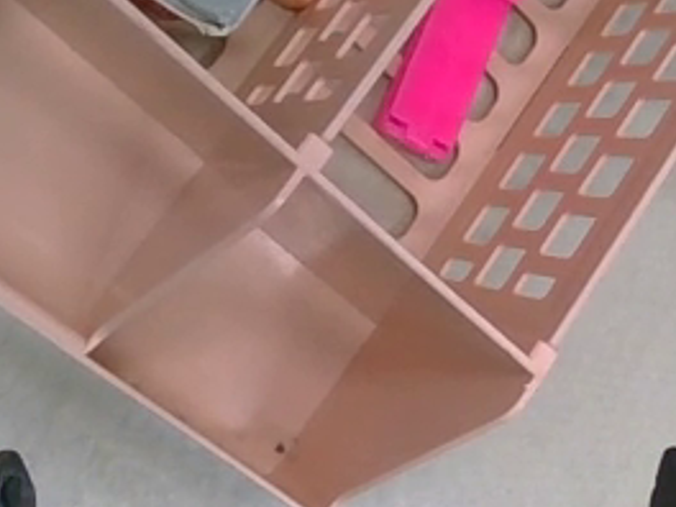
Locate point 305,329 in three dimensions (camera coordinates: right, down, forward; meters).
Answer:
(-0.009, 0.023, 0.339)

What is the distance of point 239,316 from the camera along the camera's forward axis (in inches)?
12.96

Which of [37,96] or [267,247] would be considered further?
[267,247]

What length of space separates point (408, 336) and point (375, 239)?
0.080m

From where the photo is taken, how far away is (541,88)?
0.361m

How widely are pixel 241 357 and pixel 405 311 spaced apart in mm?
60

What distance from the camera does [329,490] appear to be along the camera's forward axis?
30.8 centimetres

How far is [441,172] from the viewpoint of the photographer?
354 millimetres

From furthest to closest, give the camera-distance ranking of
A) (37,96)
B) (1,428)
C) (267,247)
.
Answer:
1. (267,247)
2. (1,428)
3. (37,96)

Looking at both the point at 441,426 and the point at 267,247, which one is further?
the point at 267,247

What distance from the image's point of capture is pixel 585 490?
394 millimetres

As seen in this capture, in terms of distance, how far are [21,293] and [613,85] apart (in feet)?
0.589

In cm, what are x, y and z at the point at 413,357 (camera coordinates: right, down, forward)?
(2.2, 3.0, 31.8)

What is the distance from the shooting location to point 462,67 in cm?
34.0

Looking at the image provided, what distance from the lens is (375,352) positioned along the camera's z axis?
1.108ft

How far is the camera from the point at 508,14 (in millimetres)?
345

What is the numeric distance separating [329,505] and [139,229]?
3.60 inches

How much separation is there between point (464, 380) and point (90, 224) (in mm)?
105

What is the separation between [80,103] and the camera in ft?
0.923

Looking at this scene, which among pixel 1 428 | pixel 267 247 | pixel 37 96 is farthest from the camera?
pixel 267 247

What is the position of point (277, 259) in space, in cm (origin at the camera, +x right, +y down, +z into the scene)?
(-1.7, 0.2, 33.3)

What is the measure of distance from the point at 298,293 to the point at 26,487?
18.7 cm
